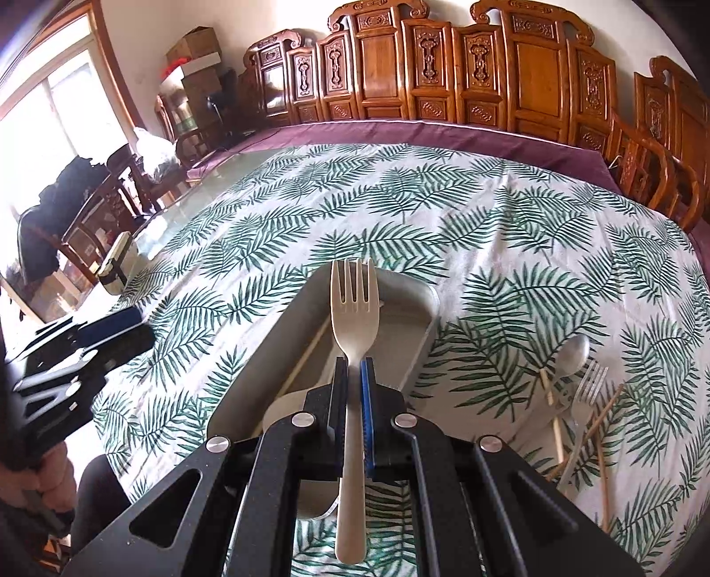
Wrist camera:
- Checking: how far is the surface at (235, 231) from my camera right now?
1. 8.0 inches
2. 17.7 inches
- 2
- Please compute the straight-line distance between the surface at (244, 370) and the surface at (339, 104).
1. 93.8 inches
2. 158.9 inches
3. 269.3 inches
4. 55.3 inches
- 4
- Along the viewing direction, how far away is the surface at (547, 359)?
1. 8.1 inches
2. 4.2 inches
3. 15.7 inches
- 1
